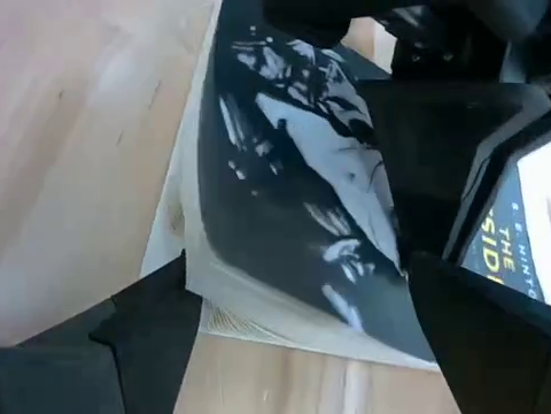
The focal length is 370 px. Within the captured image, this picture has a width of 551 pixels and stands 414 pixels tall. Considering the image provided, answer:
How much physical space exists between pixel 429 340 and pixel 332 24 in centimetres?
8.2

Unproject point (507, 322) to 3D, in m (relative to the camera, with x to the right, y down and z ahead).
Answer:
(0.042, 0.021, 0.067)

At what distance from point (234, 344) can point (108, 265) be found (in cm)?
4.6

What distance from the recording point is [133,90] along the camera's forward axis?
128 mm

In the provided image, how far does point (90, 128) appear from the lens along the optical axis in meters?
0.12

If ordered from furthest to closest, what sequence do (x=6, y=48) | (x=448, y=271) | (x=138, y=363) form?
(x=6, y=48)
(x=448, y=271)
(x=138, y=363)

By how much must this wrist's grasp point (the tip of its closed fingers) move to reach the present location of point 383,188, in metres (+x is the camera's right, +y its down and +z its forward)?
(0.027, -0.025, 0.026)

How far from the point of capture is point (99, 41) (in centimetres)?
12.7

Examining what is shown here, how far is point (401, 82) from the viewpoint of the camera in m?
0.12

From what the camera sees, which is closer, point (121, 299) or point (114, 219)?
point (121, 299)

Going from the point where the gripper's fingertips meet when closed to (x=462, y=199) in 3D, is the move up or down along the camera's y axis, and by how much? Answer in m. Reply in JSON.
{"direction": "up", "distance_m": 0.021}

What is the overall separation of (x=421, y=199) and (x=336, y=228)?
0.03m

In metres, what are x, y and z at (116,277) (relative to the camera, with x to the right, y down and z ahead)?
(-0.046, 0.020, 0.108)

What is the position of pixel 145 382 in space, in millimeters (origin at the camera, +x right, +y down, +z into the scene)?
(-24, 33, 70)

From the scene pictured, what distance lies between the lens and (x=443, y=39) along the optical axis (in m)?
0.10

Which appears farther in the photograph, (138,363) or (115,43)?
(115,43)

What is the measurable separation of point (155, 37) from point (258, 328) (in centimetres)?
11.1

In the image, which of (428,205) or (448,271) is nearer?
(448,271)

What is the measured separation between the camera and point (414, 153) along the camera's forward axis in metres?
0.12

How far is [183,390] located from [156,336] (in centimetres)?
4.4

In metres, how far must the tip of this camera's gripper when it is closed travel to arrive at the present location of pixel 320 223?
0.02

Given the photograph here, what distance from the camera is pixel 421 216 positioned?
0.12 m

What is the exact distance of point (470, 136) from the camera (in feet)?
0.36

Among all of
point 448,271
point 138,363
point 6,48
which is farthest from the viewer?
point 6,48

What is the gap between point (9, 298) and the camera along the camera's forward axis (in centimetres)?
9.4

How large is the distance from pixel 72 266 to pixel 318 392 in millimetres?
90

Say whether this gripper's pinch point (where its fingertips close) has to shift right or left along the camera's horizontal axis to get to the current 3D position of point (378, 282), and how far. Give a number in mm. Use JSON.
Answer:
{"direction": "right", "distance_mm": 21}
